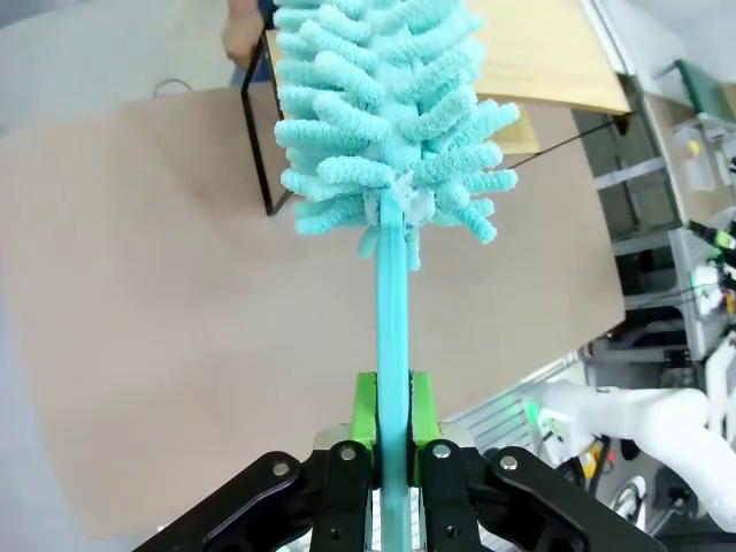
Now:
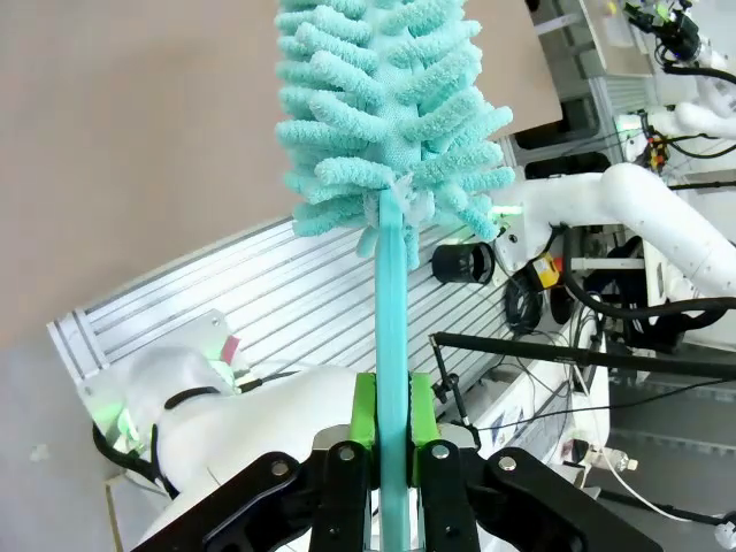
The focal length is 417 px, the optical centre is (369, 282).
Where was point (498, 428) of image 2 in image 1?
out of view
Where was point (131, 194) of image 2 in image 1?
[202, 447]
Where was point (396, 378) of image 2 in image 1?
moved
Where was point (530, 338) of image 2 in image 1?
hidden
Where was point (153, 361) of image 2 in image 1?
hidden
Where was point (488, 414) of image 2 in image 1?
out of view
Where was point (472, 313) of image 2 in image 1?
hidden
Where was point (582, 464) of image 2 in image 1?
out of view
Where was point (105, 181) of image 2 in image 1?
[180, 436]
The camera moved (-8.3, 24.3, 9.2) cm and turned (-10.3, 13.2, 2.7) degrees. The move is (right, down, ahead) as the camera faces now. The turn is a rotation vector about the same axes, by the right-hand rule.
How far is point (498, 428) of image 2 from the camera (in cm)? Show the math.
Match in image 1: out of view, so can't triangulate
Depth by eye ≈ 84.1 cm
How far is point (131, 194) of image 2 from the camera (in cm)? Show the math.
Match in image 1: (202, 447)
Lens distortion: too large to triangulate
Depth by eye ≈ 38.5 cm
